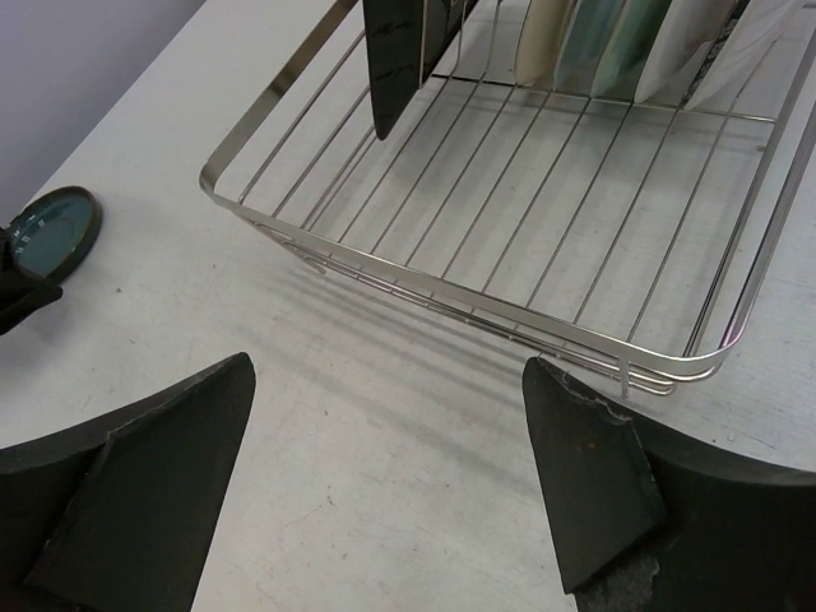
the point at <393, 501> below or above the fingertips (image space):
below
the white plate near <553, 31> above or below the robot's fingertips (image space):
above
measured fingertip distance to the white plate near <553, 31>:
27.5 cm
